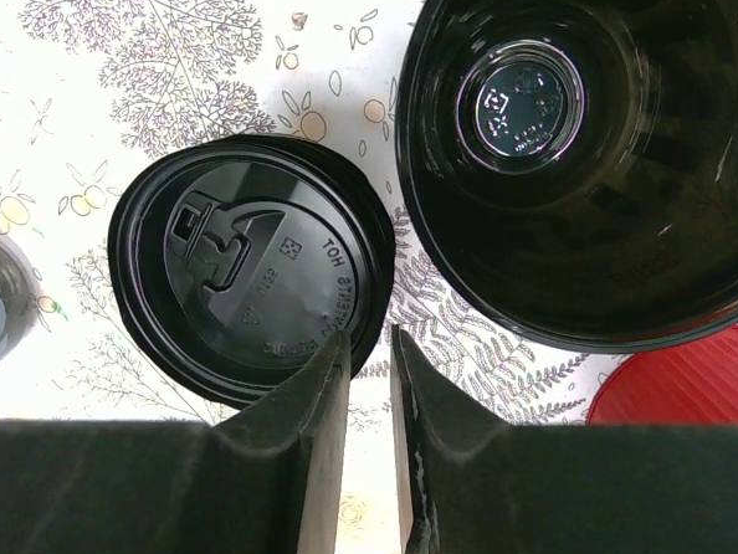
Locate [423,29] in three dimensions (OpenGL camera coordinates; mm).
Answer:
(9, 43, -83)

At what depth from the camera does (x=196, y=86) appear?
185 millimetres

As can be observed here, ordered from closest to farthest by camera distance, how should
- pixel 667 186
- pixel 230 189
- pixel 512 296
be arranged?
pixel 512 296, pixel 667 186, pixel 230 189

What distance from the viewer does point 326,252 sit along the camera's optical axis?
16.0cm

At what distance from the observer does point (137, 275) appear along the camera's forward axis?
0.551 ft

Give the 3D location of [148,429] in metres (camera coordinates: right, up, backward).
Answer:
(-0.015, -0.011, -0.034)

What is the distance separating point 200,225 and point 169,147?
0.166 ft

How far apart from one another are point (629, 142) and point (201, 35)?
154mm

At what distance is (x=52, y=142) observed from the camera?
194 mm

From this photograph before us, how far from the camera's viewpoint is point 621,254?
0.128 meters

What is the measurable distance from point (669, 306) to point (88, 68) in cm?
20.7

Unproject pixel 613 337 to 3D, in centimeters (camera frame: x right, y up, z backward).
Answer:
(5.1, -1.3, -10.0)

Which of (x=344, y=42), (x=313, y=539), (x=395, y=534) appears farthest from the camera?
(x=395, y=534)

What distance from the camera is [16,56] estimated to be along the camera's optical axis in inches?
7.24

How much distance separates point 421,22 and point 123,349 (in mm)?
204

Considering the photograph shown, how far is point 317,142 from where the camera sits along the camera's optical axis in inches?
7.47

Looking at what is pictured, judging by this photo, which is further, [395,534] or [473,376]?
[395,534]

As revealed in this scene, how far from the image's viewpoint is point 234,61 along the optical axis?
181 mm

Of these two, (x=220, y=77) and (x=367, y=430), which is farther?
(x=367, y=430)

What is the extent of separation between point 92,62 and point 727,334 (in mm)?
277

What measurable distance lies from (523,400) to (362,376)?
0.076 m

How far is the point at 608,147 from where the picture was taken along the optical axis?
165 millimetres

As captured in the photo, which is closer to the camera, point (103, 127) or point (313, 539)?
point (313, 539)
